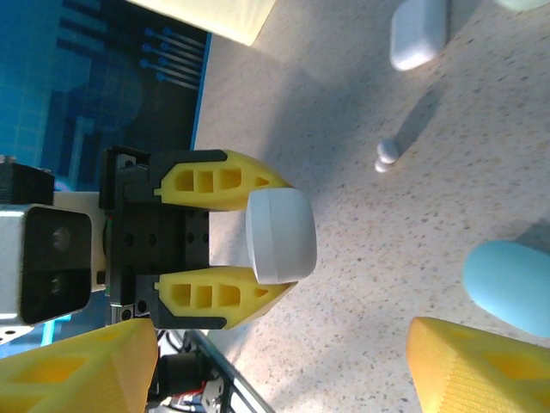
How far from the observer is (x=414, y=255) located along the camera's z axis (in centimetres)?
25.0

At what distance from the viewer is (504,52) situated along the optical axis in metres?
0.214

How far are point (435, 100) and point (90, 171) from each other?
71.2 cm

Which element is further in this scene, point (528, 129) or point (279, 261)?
point (528, 129)

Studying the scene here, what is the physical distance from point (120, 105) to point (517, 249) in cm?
79.7

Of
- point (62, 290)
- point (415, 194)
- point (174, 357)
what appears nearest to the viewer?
point (62, 290)

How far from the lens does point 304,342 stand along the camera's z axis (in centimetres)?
34.5

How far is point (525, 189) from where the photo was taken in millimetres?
194

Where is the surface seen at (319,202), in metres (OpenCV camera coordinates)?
(0.045, -0.008, 0.356)

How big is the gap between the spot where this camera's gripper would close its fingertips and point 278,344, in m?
0.315

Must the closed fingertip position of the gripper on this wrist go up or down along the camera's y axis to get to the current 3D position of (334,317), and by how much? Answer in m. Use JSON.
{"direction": "down", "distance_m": 0.066}

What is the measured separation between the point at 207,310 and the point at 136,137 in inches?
28.36

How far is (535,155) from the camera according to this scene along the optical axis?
0.192 metres

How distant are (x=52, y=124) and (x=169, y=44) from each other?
0.324 m

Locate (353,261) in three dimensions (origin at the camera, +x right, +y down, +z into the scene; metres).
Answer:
(0.070, 0.047, 0.302)

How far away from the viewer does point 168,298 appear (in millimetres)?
157

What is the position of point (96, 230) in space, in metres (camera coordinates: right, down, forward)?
(-0.093, 0.010, 0.172)

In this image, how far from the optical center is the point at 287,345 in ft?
1.209

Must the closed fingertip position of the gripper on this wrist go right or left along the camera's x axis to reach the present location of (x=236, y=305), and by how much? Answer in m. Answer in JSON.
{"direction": "left", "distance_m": 0.019}

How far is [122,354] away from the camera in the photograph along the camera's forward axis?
2.94 inches

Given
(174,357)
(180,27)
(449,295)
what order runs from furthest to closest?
(180,27) → (174,357) → (449,295)

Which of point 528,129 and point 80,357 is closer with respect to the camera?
point 80,357

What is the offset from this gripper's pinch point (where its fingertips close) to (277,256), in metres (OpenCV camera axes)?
(-0.001, -0.017, 0.036)

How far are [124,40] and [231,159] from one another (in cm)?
76.8

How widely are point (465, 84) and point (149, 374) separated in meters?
0.257

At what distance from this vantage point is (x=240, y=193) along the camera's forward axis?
6.21 inches

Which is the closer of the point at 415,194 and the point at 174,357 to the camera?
the point at 415,194
